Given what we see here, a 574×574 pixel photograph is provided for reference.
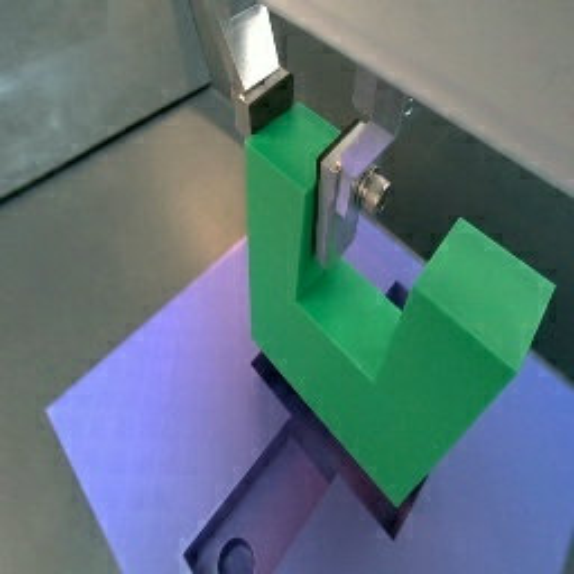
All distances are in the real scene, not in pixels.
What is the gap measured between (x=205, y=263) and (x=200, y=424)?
14.7 centimetres

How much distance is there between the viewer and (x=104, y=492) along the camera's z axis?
17.5 cm

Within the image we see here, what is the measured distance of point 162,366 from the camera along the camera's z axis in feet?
0.685

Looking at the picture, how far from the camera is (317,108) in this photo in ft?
1.236

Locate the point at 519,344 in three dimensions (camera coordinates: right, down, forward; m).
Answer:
(0.061, 0.011, 0.089)

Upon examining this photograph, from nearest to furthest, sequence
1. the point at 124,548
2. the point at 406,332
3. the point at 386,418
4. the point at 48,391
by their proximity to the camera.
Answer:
1. the point at 406,332
2. the point at 386,418
3. the point at 124,548
4. the point at 48,391

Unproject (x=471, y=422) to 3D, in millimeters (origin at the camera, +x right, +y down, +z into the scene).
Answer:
(58, 31, 104)

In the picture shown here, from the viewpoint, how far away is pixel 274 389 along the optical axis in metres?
0.240

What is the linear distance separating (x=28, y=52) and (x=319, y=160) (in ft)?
1.298

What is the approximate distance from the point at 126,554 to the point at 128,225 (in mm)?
236

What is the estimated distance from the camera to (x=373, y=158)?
10.7cm

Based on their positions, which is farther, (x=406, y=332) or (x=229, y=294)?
(x=229, y=294)

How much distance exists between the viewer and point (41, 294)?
0.296 meters

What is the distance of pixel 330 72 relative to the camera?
1.152 feet

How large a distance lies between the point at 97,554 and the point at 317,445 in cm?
14.2

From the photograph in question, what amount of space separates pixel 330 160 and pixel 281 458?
5.62 inches

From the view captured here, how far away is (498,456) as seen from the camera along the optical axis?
190 mm

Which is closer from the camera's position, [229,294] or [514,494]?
[514,494]

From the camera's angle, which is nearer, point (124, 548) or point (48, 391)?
point (124, 548)

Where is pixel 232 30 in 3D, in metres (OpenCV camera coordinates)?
(-0.016, -0.065, 0.117)

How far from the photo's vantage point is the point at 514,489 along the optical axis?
7.18 inches

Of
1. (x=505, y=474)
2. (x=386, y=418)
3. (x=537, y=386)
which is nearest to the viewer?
(x=386, y=418)

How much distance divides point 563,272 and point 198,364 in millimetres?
267
